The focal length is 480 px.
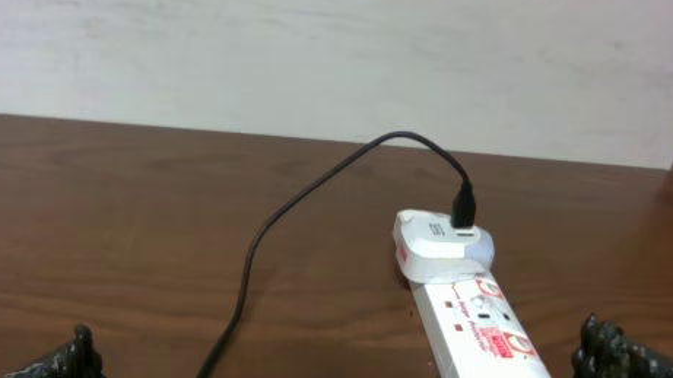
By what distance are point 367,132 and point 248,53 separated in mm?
178

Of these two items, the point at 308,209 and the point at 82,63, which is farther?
the point at 82,63

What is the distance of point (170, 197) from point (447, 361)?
0.298 m

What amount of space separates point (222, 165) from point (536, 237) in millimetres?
336

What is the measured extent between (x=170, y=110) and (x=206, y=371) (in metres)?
0.393

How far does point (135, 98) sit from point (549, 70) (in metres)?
0.517

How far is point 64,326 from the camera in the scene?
0.301 m

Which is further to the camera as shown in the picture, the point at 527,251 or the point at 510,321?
the point at 527,251

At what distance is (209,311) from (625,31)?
0.583 m

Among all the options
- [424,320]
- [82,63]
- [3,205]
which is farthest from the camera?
[82,63]

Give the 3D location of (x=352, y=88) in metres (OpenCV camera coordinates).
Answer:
(0.020, -0.125, 0.595)

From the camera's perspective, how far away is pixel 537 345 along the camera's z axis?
339 mm

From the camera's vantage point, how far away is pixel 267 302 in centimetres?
34.5

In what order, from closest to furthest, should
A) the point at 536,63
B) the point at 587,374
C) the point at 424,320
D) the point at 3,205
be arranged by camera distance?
1. the point at 587,374
2. the point at 424,320
3. the point at 3,205
4. the point at 536,63

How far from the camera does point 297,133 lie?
61.8 cm

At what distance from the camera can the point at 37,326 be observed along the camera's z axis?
11.75 inches

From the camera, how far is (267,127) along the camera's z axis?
0.611m

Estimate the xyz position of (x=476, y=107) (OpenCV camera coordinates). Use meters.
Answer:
(0.181, -0.106, 0.620)

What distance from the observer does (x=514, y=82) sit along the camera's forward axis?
0.608 meters

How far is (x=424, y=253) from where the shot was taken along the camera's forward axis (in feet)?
1.103

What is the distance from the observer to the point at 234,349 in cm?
30.3

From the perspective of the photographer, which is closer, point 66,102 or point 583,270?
point 583,270

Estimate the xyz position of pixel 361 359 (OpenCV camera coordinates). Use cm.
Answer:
(1.6, 11.2, 30.7)
